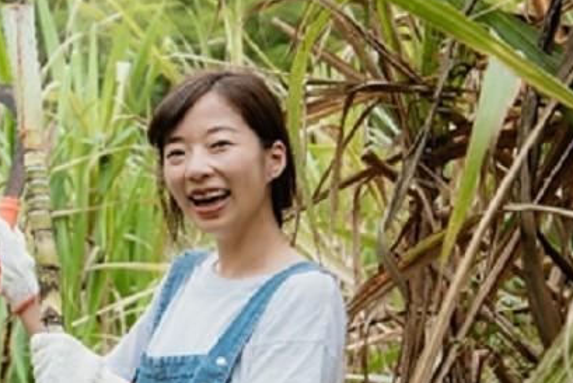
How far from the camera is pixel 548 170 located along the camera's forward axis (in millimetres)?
1089

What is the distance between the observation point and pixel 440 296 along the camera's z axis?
47.1 inches

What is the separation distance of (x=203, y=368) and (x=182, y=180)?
0.64 ft

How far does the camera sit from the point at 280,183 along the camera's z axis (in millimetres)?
1489

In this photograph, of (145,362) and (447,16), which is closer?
(447,16)

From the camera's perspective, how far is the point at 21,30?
126 cm

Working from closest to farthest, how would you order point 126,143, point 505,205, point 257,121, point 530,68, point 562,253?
point 530,68
point 505,205
point 562,253
point 257,121
point 126,143

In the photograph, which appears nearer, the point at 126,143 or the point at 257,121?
the point at 257,121

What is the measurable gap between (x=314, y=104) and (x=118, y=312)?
1211 mm

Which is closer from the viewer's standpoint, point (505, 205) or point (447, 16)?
point (447, 16)

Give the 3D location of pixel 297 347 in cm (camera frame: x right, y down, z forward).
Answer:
(1, 15, 131)

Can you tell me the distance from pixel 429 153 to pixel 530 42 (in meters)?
0.24

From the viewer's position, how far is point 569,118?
3.27ft

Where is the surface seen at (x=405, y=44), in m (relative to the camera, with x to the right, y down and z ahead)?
(0.14, -0.17, 1.64)

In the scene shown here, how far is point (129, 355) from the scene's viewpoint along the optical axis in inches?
60.7

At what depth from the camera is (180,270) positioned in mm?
1556

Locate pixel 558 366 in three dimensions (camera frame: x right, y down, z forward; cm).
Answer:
(15, 10, 76)

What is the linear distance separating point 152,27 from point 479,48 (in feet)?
5.57

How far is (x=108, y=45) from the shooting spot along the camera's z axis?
16.1ft

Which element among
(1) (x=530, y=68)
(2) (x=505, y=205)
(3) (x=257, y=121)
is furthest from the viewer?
(3) (x=257, y=121)

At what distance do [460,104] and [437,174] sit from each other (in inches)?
5.0

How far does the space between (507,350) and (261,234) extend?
10.9 inches

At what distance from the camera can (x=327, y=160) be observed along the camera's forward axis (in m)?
2.36
